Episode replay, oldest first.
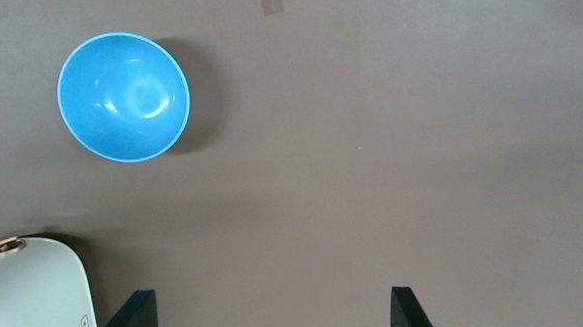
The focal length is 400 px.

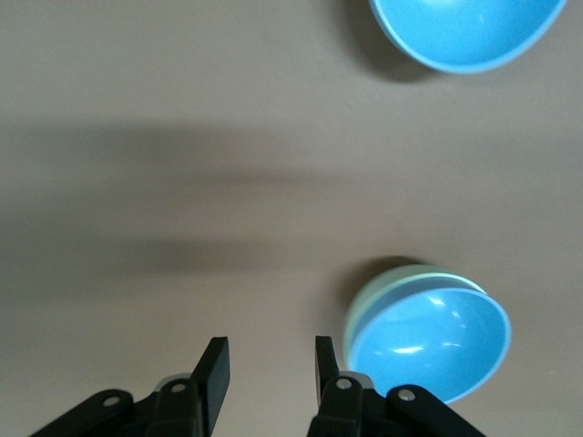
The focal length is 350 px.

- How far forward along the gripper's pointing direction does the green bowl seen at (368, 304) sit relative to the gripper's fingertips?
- 13.0 cm
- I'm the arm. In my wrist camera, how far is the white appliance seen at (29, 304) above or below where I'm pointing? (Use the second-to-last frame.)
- down: 11.3 cm
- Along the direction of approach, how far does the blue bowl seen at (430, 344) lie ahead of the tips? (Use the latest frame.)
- 16.9 cm
